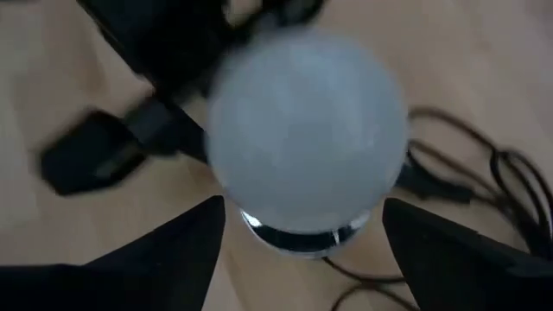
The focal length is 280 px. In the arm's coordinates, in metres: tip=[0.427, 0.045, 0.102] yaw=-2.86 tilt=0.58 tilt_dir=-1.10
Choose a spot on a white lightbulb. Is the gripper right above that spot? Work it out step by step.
White lightbulb: pixel (308, 129)
Where the gripper would land: (305, 205)
Offset right in the image ≈ 0.001 m
Offset up in the image ≈ 0.018 m
Image right, in the arm's axes = (cos(yaw), sin(yaw)) = (cos(-2.86), sin(-2.86)) = (-0.961, -0.278)
Image up, in the arm's axes = (-sin(yaw), cos(yaw)) = (0.278, -0.961)
Move = offset right · image right + offset up · image up = 0.001 · (-0.961, -0.278) + 0.018 · (0.278, -0.961) = (0.004, -0.018) m
New position = tip + move = (0.427, 0.045) + (0.004, -0.018) = (0.431, 0.027) m
Distance to move = √(0.004² + (-0.018)²) = 0.018 m
Lined up (within 0.02 m)? 0.018 < 0.02, so yes
